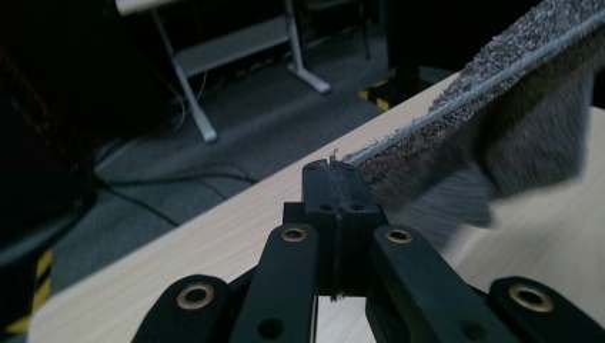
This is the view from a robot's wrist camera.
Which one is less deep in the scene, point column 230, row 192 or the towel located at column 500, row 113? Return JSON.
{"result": "towel located at column 500, row 113"}
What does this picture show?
It shows your black gripper holding a grey cloth by its edge over a light wooden table.
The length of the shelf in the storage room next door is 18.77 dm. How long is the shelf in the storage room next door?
The shelf is 18.77 dm long.
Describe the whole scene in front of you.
Your black gripper is closed on the edge of a grey cloth with a lighter hem, above a pale wooden tabletop. Beyond the table is a dim room with a grey floor, dark cables, and the white legs of another table. Bits of black and yellow striped marking can also be seen.
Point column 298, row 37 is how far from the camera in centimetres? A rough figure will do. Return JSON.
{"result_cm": 204}
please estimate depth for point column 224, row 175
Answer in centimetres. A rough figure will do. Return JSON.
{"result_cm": 151}
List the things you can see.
A black gripper, a grey cloth, a light wooden table, white table legs, dark cables, a grey floor and black and yellow striped markings.
